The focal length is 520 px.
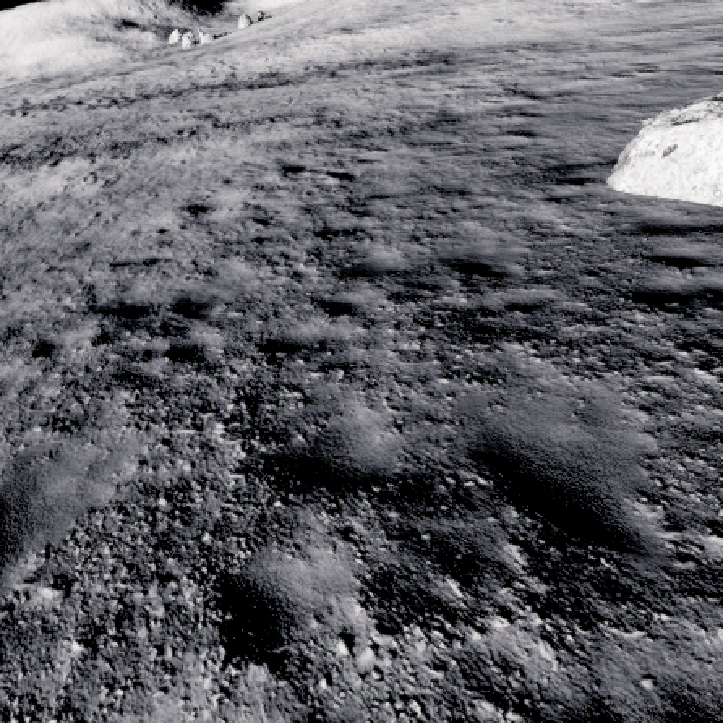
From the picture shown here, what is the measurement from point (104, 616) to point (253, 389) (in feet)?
7.76

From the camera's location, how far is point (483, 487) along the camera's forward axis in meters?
3.56

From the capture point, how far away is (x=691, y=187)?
7506 mm

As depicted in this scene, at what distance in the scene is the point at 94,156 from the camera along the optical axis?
69.7 ft

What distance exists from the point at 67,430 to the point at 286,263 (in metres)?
4.29

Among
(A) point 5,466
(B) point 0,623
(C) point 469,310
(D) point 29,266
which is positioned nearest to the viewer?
(B) point 0,623

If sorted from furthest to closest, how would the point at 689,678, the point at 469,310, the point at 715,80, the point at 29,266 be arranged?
1. the point at 715,80
2. the point at 29,266
3. the point at 469,310
4. the point at 689,678

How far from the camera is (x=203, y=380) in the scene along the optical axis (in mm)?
5636

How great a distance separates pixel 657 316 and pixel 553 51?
2466 centimetres

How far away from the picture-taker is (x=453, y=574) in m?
3.06

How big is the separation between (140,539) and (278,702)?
66.0 inches

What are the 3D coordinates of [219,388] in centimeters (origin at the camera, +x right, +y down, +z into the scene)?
(-146, 25, 542)

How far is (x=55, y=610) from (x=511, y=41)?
34.5 m

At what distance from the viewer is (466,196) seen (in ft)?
32.1

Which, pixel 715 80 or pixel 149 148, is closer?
pixel 715 80

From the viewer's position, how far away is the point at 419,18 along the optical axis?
42.7 m

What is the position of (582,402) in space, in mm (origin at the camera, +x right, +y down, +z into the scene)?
(1760, 315, 4107)

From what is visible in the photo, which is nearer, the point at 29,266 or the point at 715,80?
the point at 29,266

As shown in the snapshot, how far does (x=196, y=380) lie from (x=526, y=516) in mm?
3749

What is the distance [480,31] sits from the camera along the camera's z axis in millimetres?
34010

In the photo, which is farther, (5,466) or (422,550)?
(5,466)

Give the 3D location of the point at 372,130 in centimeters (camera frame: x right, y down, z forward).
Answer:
(34, -762, 1650)

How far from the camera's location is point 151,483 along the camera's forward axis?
432cm
